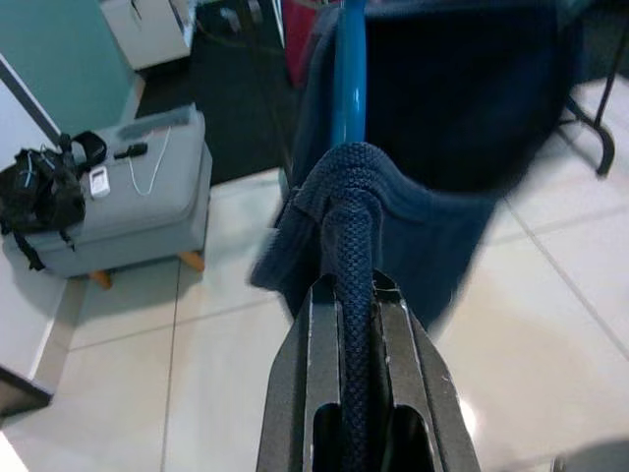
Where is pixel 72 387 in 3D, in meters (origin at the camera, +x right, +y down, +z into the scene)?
(-0.631, 0.397, 1.018)

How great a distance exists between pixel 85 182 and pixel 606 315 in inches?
52.50

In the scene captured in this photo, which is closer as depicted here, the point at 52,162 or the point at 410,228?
the point at 410,228

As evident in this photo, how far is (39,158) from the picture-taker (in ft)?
3.243

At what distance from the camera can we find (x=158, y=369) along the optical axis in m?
1.016

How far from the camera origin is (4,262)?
0.981 metres

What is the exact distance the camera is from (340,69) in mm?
127

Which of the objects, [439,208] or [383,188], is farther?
[439,208]

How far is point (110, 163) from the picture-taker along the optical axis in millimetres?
1102

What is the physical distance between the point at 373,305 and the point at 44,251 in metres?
1.169

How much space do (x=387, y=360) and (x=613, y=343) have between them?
105.1cm

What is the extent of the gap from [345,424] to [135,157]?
3.903ft

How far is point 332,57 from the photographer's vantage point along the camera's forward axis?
14.3cm

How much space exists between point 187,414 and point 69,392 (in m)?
0.337

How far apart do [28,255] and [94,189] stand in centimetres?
22.7

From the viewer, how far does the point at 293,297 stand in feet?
0.441

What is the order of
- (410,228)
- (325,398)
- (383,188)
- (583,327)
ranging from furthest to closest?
(583,327)
(410,228)
(383,188)
(325,398)

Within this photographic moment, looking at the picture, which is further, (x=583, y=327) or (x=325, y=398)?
(x=583, y=327)

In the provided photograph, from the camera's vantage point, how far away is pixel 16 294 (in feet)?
3.242

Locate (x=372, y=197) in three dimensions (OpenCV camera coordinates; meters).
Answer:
(0.013, -0.009, 0.097)

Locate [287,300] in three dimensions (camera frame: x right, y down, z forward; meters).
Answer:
(-0.010, 0.023, 0.136)

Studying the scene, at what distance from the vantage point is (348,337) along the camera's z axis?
80 millimetres

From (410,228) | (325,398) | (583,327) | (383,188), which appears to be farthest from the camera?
(583,327)
